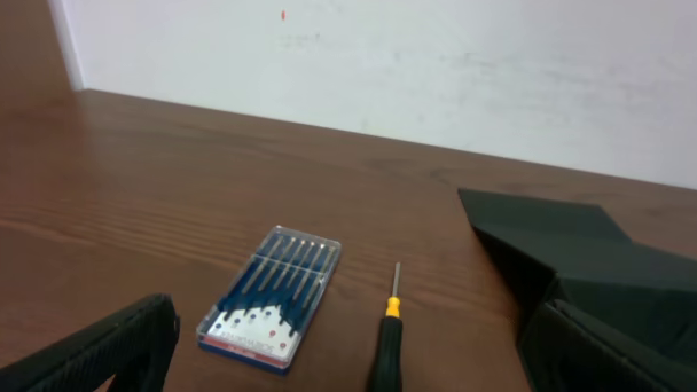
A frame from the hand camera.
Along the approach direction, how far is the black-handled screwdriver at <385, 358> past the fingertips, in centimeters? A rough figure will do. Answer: 11 cm
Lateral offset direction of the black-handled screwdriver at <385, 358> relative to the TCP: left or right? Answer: right
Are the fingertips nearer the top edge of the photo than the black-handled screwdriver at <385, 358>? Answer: yes
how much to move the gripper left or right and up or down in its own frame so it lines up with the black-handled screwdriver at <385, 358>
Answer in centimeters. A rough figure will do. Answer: right 2 cm, then down 15 cm
